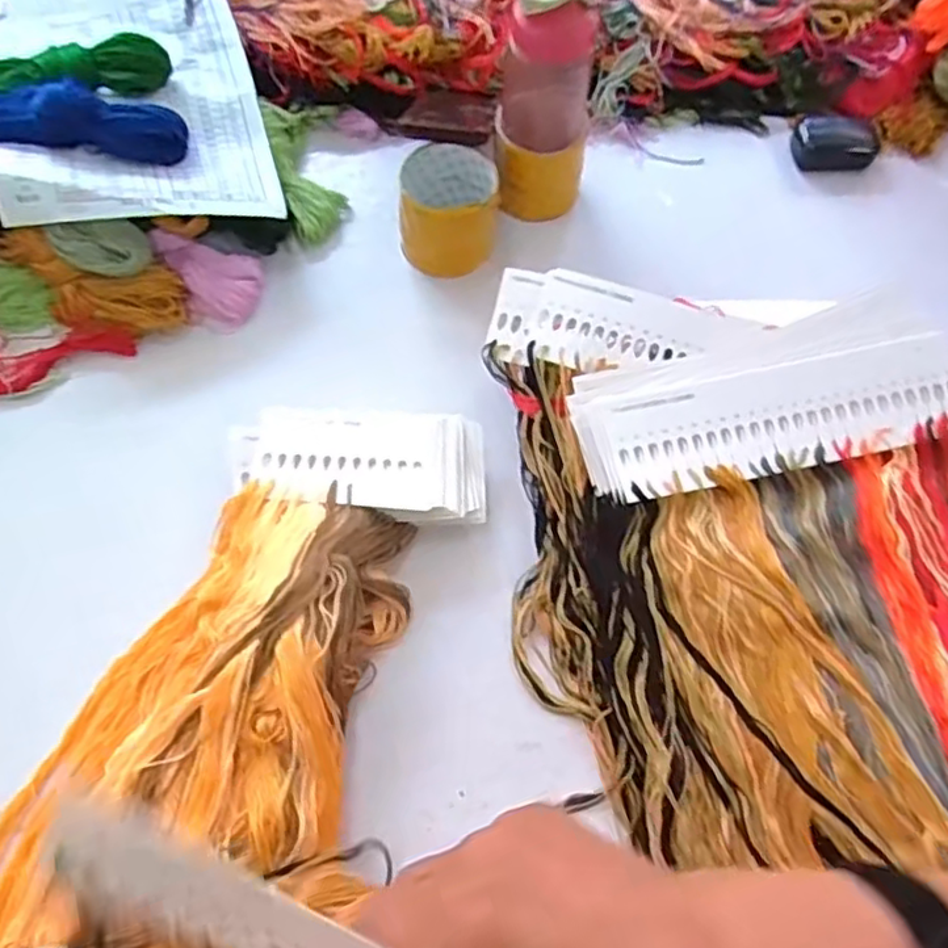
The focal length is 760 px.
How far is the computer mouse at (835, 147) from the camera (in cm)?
74.6
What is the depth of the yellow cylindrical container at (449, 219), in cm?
66.3
